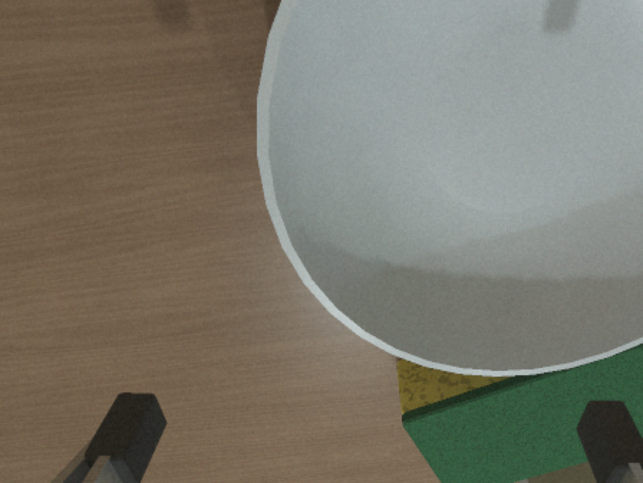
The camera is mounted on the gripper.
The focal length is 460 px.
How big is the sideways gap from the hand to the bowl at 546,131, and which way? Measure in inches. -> 2.3 right
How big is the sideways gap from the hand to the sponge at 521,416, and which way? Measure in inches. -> 2.4 right
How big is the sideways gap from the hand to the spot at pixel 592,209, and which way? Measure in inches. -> 3.3 right
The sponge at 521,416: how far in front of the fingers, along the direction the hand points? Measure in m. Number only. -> 0.057
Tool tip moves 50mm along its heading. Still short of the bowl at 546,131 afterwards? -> yes
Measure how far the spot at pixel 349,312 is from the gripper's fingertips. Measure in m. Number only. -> 0.055
